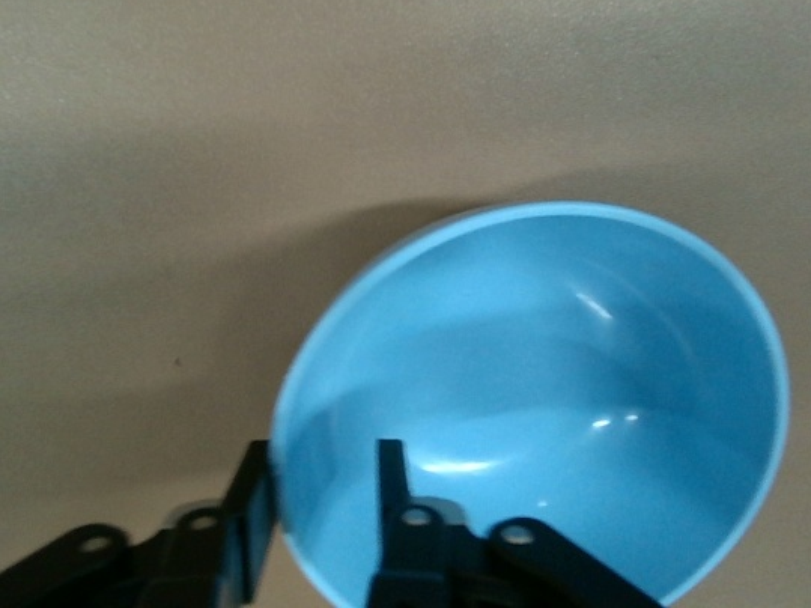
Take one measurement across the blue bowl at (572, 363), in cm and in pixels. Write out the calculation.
Physical size ≈ 12.9 cm
Edges: (277, 406), (787, 401)
Size in the image = √((787 - 277)² + (406 - 401)²) = 510 px
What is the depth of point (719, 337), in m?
0.157
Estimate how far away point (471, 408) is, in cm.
19.6
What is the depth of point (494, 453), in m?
0.198
